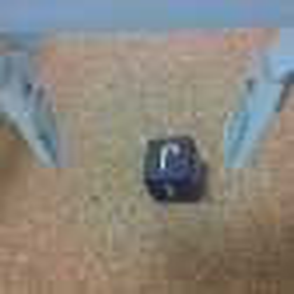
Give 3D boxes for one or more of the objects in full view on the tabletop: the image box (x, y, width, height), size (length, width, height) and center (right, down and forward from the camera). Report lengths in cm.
- purple cube: [144, 136, 56, 67]; [3.6, 3.5, 3.2]; [2.0, 1.8, 27.0] cm

